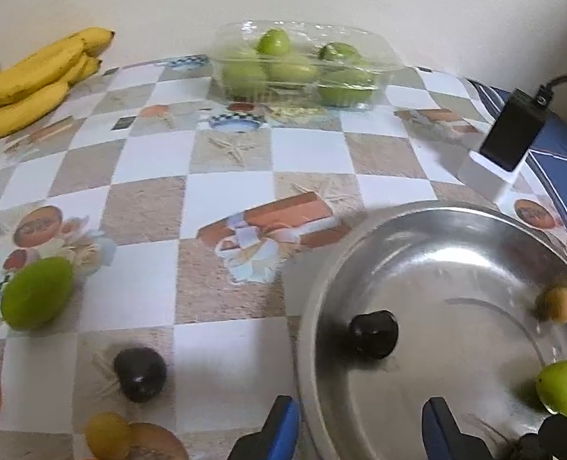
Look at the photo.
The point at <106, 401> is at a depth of 16 cm.
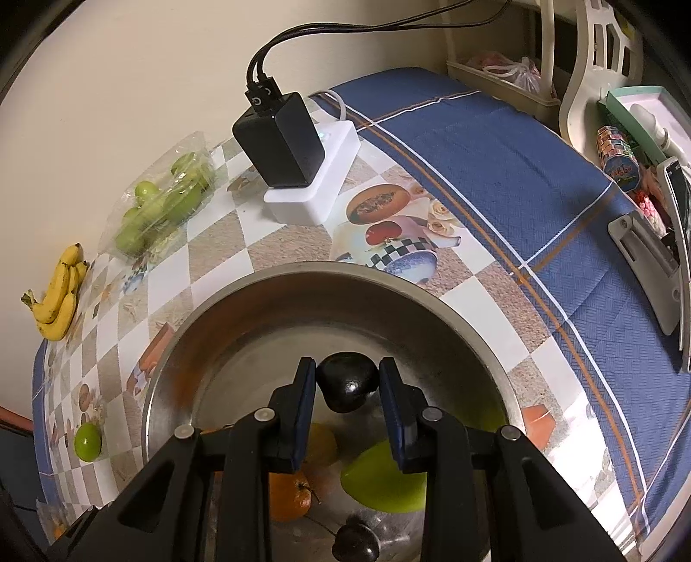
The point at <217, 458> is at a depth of 6 cm.
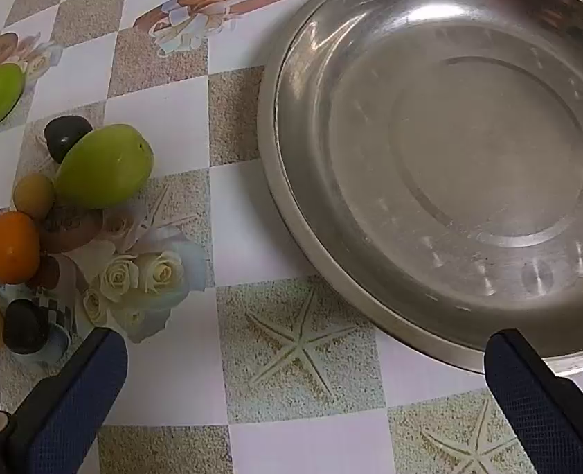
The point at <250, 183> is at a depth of 20 cm.
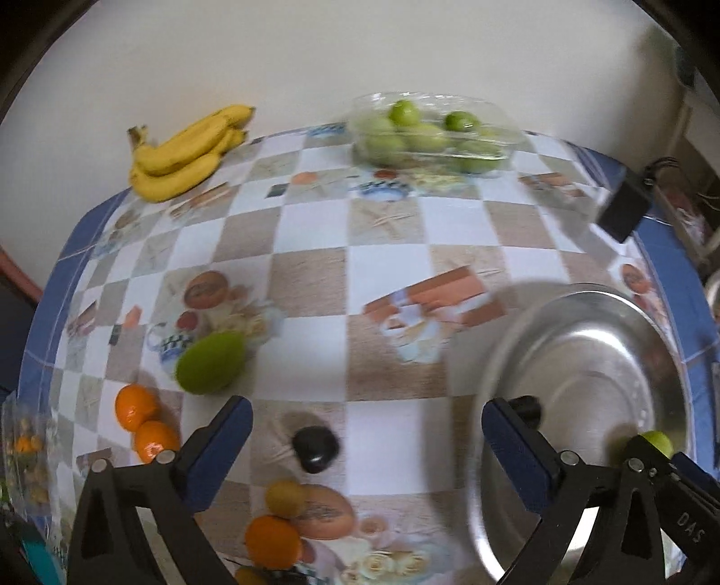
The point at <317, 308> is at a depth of 20 cm.
